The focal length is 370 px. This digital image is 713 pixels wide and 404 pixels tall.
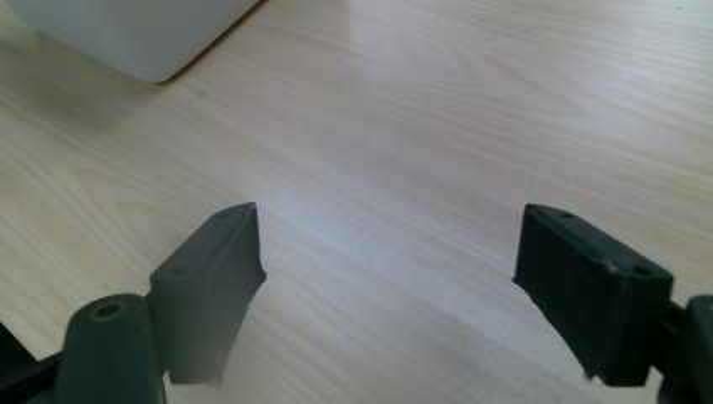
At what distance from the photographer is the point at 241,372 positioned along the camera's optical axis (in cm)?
15.0

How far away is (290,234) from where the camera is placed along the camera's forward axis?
0.584 feet

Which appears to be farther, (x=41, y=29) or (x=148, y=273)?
(x=41, y=29)

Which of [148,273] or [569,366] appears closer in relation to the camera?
[569,366]

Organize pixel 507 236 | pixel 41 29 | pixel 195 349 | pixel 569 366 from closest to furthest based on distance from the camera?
pixel 195 349, pixel 569 366, pixel 507 236, pixel 41 29

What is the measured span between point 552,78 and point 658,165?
7.2 cm

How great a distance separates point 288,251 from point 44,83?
0.712 ft

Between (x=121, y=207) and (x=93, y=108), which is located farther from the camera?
(x=93, y=108)

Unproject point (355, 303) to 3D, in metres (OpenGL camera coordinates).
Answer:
(0.000, -0.045, -0.160)

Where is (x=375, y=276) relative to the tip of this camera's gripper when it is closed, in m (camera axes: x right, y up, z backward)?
(0.000, -0.027, -0.053)

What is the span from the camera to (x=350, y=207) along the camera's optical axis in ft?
0.599

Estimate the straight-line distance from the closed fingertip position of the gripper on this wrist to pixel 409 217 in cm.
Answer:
6.7

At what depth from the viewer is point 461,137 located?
0.648 ft

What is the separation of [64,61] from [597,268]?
0.330 m

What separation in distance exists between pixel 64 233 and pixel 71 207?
0.015m

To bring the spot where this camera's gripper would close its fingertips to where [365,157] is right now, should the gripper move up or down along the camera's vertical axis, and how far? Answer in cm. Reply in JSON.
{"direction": "up", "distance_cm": 3.0}

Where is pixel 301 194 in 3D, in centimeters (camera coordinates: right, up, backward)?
(-2.8, 0.4, -18.8)

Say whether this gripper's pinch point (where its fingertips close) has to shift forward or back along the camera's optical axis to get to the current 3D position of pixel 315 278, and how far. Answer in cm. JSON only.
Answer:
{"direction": "forward", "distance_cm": 5.4}

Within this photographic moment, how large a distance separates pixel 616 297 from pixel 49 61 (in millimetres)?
344

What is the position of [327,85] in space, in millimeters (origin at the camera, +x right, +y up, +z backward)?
(-18, 71, -224)

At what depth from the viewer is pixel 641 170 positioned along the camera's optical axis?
179 millimetres

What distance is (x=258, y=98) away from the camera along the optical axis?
0.730 feet

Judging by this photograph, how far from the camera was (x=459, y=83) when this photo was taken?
8.49 inches

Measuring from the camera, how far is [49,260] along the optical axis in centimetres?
17.9

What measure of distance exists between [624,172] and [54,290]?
0.281m

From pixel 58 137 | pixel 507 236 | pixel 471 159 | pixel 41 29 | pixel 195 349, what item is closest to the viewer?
pixel 195 349

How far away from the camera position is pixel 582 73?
0.212 metres
